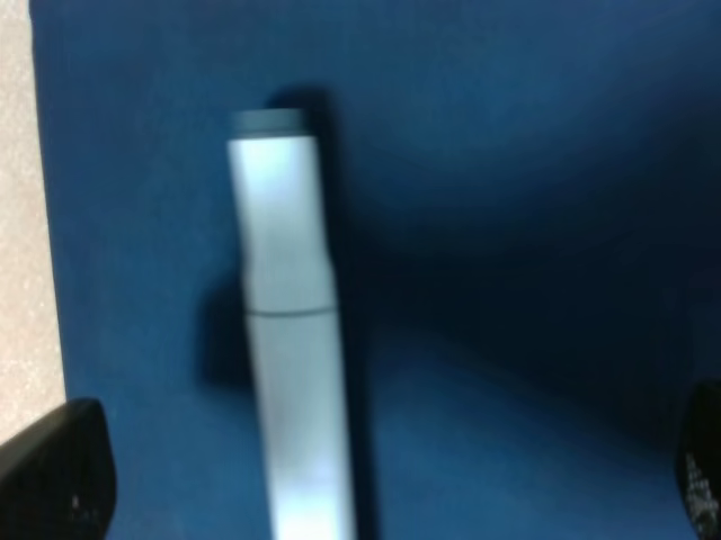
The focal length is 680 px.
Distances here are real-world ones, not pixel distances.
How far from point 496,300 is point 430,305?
0.01 m

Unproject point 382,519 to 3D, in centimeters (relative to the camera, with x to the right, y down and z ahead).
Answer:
(0.5, 5.4, 14.7)

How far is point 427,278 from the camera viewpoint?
0.444 feet

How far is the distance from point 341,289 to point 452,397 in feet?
0.10

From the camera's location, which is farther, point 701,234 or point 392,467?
point 392,467

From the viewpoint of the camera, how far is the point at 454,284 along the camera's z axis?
13.5 cm

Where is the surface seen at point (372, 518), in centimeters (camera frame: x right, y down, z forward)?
(0.3, 5.4, 14.7)

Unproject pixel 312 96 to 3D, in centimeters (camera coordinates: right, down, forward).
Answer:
(-0.9, -3.3, 13.2)

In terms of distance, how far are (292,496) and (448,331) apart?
45 mm

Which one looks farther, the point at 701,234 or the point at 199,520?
the point at 199,520

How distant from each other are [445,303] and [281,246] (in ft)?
0.11

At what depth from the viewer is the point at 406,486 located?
145 millimetres

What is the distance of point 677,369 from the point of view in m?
0.13

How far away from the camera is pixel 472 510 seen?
0.14 metres

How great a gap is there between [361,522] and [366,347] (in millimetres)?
39

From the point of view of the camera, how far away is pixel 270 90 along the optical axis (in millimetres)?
133

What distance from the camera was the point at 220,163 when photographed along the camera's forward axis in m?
0.14

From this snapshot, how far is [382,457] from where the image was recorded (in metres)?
0.14

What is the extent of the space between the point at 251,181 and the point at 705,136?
81mm

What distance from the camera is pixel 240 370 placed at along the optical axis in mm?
146
